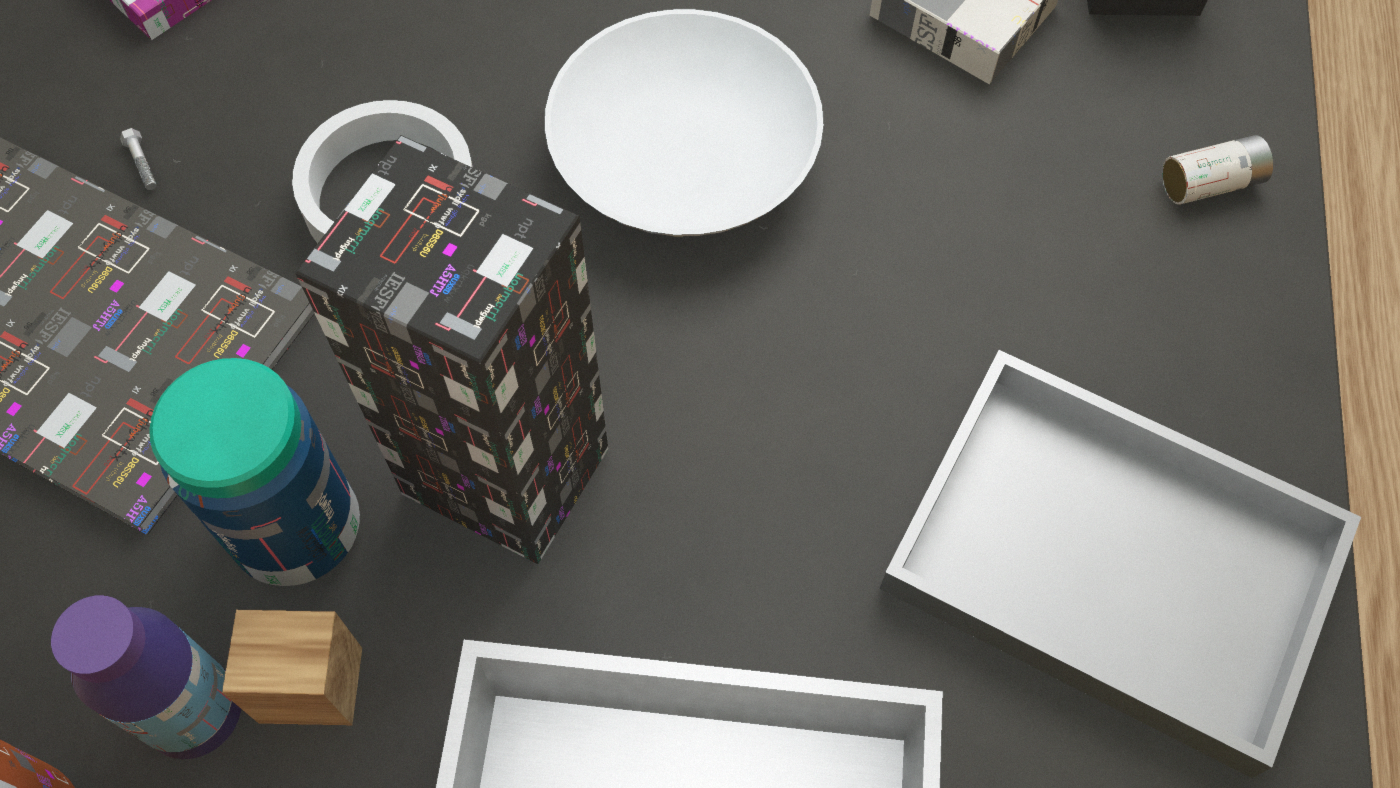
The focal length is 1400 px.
Q1. If I'm looking through this camera, how far away is the bottle at (145, 676)? I need it in meters.
A1. 0.536 m.

Q2. Tell me the distance from the camera to the bowl at (683, 122). I need it in meters.
A2. 0.766 m.

Q3. Which is farther away in this picture, the tray at (1126, 562) or the box at (466, 342)?
A3. The tray.

Q4. So how far is the bottle at (145, 676) from the tray at (1126, 562)? I need it in meters.
A4. 0.432 m.

Q5. Is point (249, 246) at less than 1.5 m from the camera?
A5. Yes.

Q6. What's the distance between the box at (466, 342) and the bowl at (683, 122)? I need it in meters.
A6. 0.327 m.

